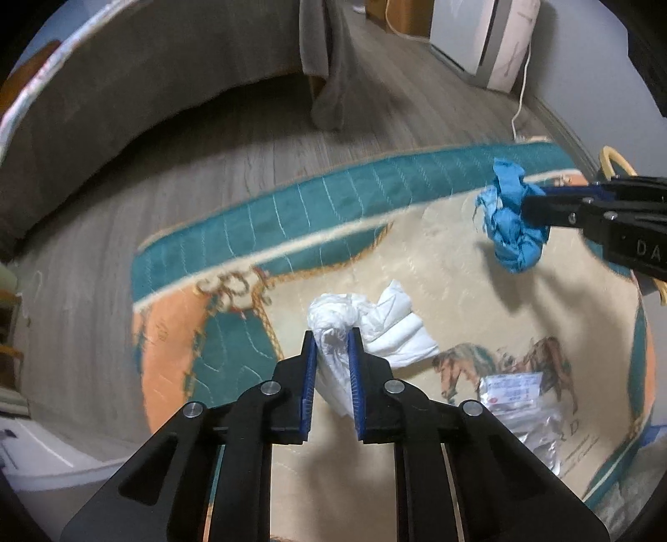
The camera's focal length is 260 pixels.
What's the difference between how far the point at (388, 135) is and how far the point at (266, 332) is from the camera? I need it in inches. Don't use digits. fifteen inches
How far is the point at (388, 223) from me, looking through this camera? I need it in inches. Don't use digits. seven inches
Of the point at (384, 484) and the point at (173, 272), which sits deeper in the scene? the point at (173, 272)
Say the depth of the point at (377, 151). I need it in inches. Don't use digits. twenty inches
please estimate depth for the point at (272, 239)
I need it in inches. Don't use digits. seven inches
